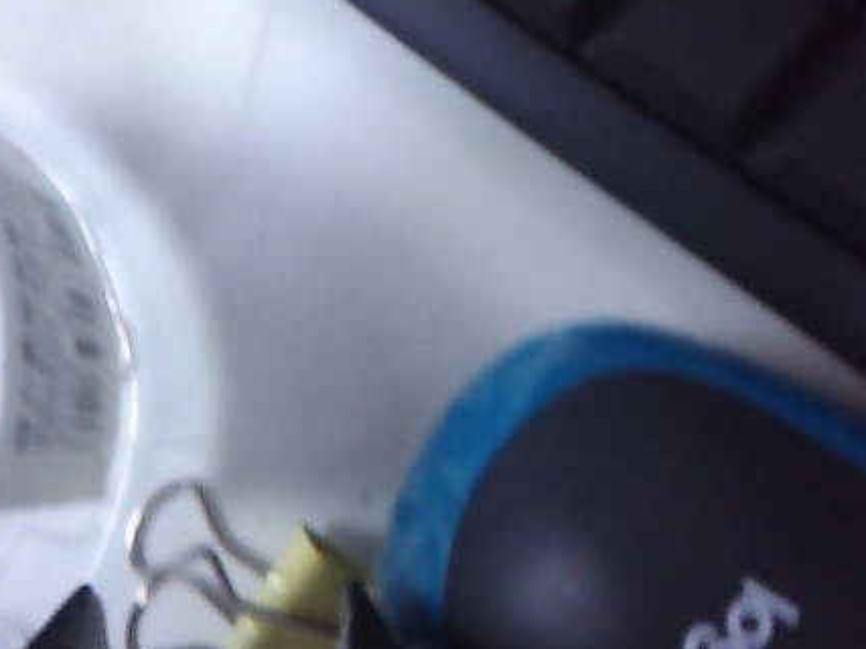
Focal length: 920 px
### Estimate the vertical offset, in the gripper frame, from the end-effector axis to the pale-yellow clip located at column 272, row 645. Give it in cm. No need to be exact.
down by 3 cm

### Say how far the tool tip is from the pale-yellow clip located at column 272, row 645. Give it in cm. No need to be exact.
3 cm

